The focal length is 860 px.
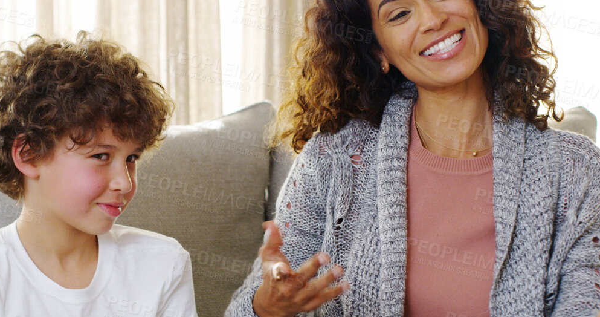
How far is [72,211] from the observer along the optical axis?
1.15 meters

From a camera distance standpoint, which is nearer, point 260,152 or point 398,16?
point 398,16

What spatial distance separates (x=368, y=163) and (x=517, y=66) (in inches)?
11.2

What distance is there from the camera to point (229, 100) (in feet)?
9.37

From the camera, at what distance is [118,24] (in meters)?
2.63

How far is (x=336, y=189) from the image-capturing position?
1.27 metres

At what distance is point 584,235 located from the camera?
121cm

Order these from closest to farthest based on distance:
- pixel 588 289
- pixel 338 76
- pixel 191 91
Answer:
pixel 588 289 < pixel 338 76 < pixel 191 91

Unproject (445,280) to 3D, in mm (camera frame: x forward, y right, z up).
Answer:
(1220, 205, -172)

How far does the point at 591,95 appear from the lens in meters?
3.11

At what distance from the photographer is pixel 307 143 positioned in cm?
135

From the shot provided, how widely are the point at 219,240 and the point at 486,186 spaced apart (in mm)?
535

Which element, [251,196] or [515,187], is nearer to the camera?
[515,187]

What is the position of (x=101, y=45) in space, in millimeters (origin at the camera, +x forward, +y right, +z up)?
(1251, -290, 166)

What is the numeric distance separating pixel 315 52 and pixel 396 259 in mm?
409

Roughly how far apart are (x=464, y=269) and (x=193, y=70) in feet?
5.50

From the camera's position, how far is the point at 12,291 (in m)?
1.15

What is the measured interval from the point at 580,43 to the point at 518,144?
2.04 metres

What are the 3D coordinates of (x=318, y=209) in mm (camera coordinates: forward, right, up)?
(1282, 28, -75)

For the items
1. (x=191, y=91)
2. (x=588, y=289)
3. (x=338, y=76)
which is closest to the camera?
(x=588, y=289)

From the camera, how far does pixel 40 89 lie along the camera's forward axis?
1170 millimetres

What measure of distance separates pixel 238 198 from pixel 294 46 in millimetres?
307

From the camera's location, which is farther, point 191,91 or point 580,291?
point 191,91
